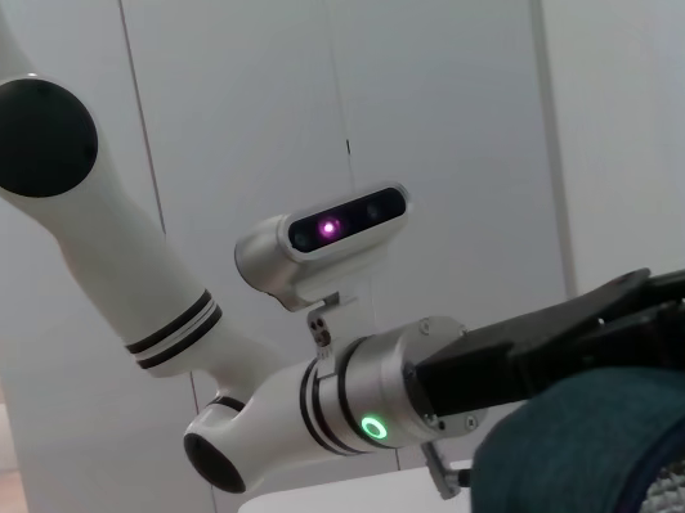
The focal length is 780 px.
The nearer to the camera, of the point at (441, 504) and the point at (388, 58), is the point at (441, 504).
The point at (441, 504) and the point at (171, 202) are 0.91 m apart.
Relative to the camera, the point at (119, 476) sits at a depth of 1.46 m.
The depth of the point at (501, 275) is 1.34 m.
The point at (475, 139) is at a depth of 1.33 m.
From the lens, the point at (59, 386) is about 1.45 m away.
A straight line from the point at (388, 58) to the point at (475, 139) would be 0.20 m long.
